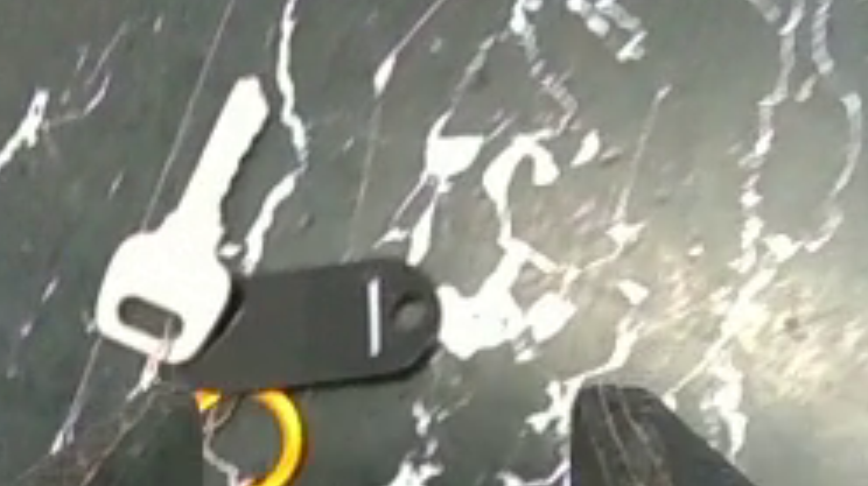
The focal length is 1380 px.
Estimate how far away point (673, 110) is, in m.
0.246
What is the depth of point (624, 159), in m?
0.246
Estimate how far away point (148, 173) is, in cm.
25.5
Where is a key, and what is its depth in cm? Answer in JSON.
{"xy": [162, 274], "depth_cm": 24.9}
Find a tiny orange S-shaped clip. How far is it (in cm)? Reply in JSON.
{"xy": [271, 400], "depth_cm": 24.6}
